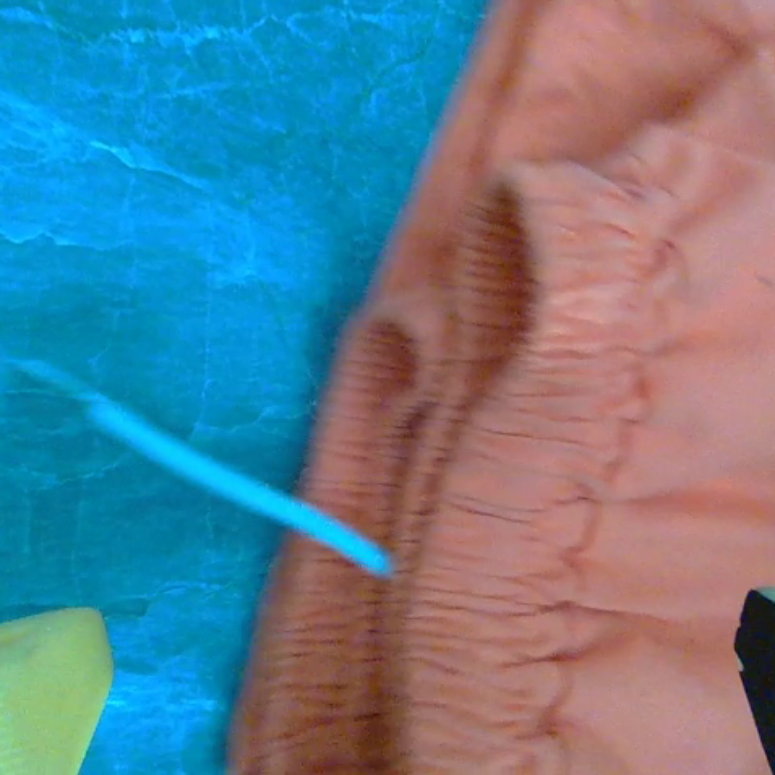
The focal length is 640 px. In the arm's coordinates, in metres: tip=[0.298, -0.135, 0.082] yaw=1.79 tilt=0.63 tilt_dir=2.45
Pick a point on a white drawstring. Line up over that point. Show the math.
White drawstring: pixel (211, 474)
Going straight down, the gripper lands at: (279, 511)
Offset right in the picture ≈ -0.015 m
Offset up in the picture ≈ 0.011 m
Picture right, in the arm's axes = (cos(yaw), sin(yaw)) = (cos(1.79), sin(1.79)) = (-0.217, 0.976)
Picture up, in the arm's axes = (-sin(yaw), cos(yaw)) = (-0.976, -0.217)
Move = offset right * picture right + offset up * picture up = -0.015 * (-0.217, 0.976) + 0.011 * (-0.976, -0.217) = (-0.007, -0.017) m
Goal = tip + move = (0.298, -0.135) + (-0.007, -0.017) = (0.291, -0.152) m
Distance to move = sqrt((-0.007)^2 + (-0.017)^2) = 0.018 m
Lined up to begin with (within 0.02 m)? 0.018 < 0.02, so yes
